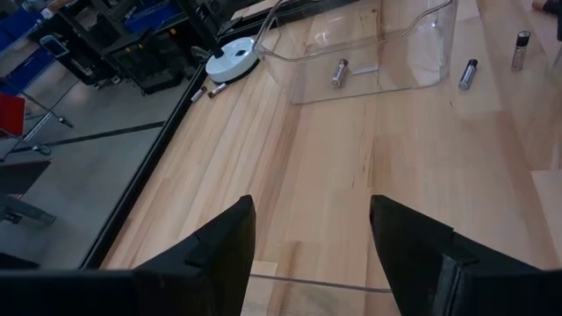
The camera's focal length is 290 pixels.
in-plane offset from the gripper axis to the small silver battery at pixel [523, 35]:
24.1 centimetres right, 7.8 centimetres up
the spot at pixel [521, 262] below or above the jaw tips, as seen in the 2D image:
below
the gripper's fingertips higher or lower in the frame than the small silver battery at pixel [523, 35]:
lower
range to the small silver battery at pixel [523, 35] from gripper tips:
34.0 centimetres
